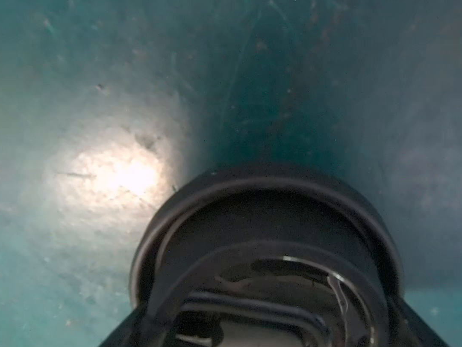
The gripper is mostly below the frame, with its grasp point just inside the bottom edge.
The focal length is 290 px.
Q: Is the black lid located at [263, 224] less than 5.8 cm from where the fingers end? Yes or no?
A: yes
